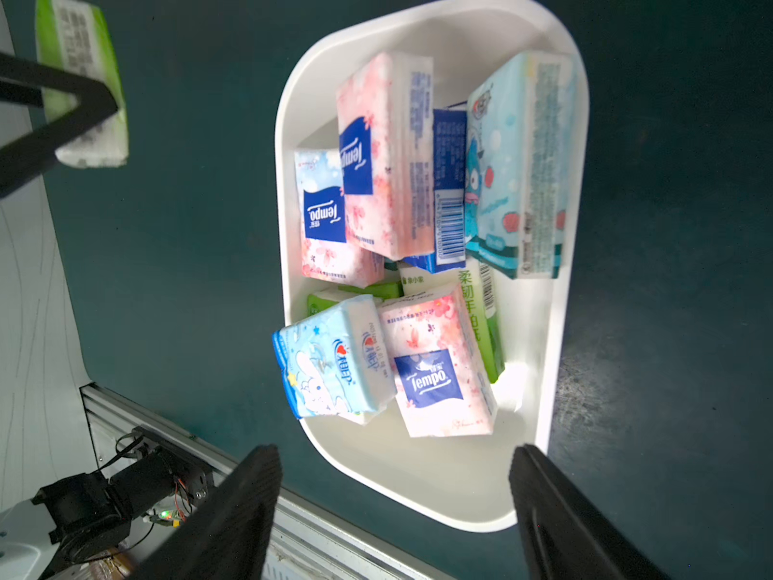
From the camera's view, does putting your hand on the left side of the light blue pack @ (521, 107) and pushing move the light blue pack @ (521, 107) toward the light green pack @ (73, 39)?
no

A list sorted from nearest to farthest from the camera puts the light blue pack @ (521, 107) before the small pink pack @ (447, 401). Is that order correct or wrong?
correct

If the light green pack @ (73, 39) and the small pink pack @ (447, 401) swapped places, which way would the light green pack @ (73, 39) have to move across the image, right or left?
right

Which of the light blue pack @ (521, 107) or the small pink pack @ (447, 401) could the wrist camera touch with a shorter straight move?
the light blue pack

